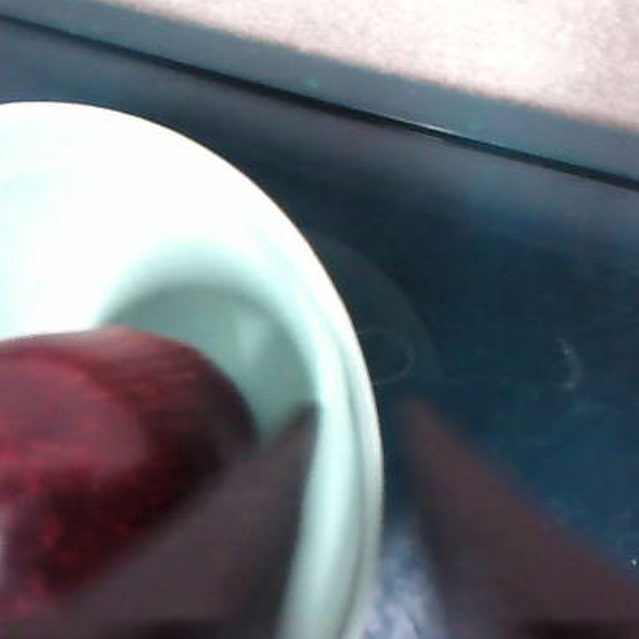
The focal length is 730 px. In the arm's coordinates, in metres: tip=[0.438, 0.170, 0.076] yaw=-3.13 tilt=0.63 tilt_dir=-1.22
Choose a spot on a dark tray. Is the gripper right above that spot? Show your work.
Dark tray: at (626, 309)
Where the gripper would land: (364, 424)
Error right in the image ≈ 0.047 m
Error up in the image ≈ 0.023 m
Image right, in the arm's axes = (cos(yaw), sin(yaw)) = (cos(-3.13), sin(-3.13)) = (-1.000, -0.012)
Image up, in the arm's axes = (-sin(yaw), cos(yaw)) = (0.012, -1.000)
Move = error right · image right + error up · image up = 0.047 · (-1.000, -0.012) + 0.023 · (0.012, -1.000) = (-0.047, -0.024) m
Target = tip + move = (0.438, 0.170) + (-0.047, -0.024) = (0.391, 0.146) m
Length of the move = √((-0.047)² + (-0.024)²) = 0.053 m
Lined up (within 0.02 m)? 0.053 ≥ 0.02, so no
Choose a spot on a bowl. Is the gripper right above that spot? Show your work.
Bowl: at (2, 220)
Where the gripper would land: (364, 424)
Error right in the image ≈ -0.073 m
Error up in the image ≈ 0.038 m
Image right, in the arm's axes = (cos(yaw), sin(yaw)) = (cos(-3.13), sin(-3.13)) = (-1.000, -0.012)
Image up, in the arm's axes = (-sin(yaw), cos(yaw)) = (0.012, -1.000)
Move = error right · image right + error up · image up = -0.073 · (-1.000, -0.012) + 0.038 · (0.012, -1.000) = (0.073, -0.037) m
Target = tip + move = (0.438, 0.170) + (0.073, -0.037) = (0.511, 0.133) m
Length of the move = √(0.073² + (-0.037)²) = 0.082 m
Lined up (within 0.02 m)? 0.082 ≥ 0.02, so no
